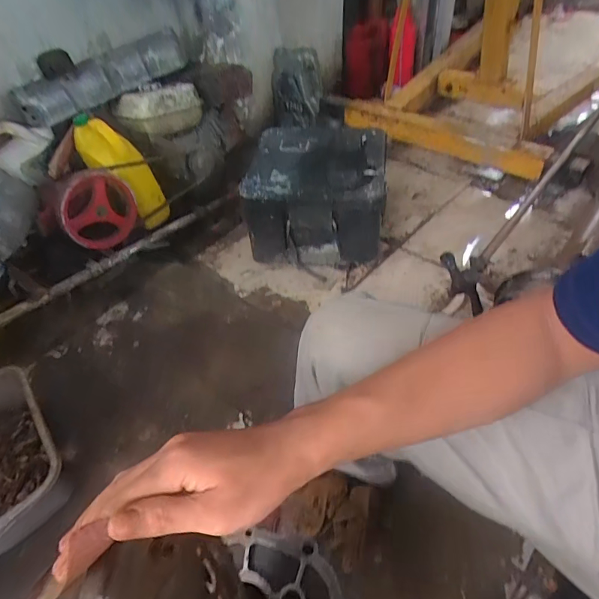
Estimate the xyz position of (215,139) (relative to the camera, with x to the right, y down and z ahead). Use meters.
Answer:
(-0.234, -0.446, 1.225)

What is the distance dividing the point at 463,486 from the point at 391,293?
2.461ft

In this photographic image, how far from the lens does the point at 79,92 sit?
1048mm

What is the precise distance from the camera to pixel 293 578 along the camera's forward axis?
496mm

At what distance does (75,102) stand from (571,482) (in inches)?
47.68

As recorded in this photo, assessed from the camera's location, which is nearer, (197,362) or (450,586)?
(450,586)

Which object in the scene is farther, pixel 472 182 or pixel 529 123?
pixel 472 182

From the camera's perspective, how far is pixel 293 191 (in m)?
1.084

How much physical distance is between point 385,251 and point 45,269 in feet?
2.926

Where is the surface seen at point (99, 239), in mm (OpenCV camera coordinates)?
(-480, -143, 1051)

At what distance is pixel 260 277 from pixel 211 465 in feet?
3.195

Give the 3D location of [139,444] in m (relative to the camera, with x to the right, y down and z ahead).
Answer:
(-0.317, 0.288, 0.866)

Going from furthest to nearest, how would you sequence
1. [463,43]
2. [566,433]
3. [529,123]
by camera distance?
[463,43]
[529,123]
[566,433]

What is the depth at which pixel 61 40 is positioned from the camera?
1.100m

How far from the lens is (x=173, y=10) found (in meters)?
1.121

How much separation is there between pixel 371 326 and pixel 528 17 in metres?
1.796

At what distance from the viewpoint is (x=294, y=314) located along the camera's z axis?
45.21 inches

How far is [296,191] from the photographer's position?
1.082 m

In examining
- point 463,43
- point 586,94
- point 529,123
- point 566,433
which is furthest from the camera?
point 463,43

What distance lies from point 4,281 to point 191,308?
0.446 metres

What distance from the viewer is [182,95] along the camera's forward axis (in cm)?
112.3

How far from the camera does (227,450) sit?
0.901 ft

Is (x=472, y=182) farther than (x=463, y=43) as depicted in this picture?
No
